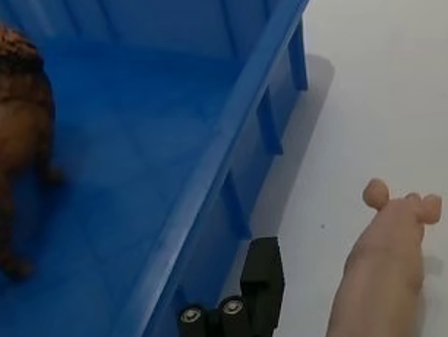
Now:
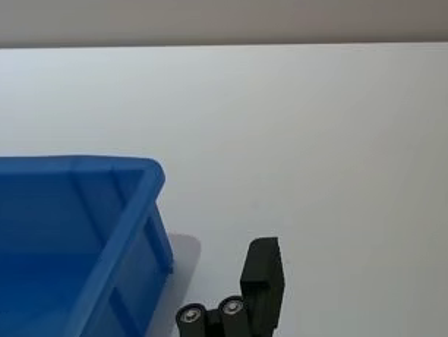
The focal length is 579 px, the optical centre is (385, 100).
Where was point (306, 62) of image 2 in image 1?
out of view
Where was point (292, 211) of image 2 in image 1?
[432, 52]
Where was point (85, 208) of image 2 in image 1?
[223, 7]
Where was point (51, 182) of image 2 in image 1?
out of view
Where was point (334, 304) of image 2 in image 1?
out of view
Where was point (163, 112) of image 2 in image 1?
out of view
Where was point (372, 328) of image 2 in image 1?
out of view
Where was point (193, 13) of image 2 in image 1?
out of view
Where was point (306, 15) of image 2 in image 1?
out of view
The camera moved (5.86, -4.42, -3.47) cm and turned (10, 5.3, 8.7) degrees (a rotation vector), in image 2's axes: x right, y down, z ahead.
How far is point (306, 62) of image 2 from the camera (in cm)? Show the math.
In image 1: out of view, so can't triangulate
Depth by eye ~ 53.8 cm
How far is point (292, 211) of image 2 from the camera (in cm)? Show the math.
In image 1: (432, 52)
Lens distortion: small
Corrected for the turn = (432, 52) rotated by (-10, -5.3, -8.7) degrees = (378, 151)
Disparity in x = 378 - 292 = 86 px
Pixels from centre = 378 - 385 = -7 px
Depth = (focal length * move right - pixels from centre * move ahead) / disparity = (579 * 5.86 - (-7) * (-3.47)) / 86 = (3392.94 - 24.29) / 86 = 3368.65 / 86 = 39.2 cm
